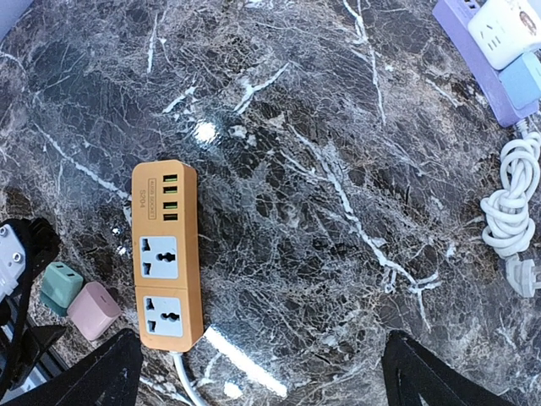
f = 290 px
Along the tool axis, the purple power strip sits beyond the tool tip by 220 mm.
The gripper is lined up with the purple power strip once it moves 201 mm right and 175 mm up.
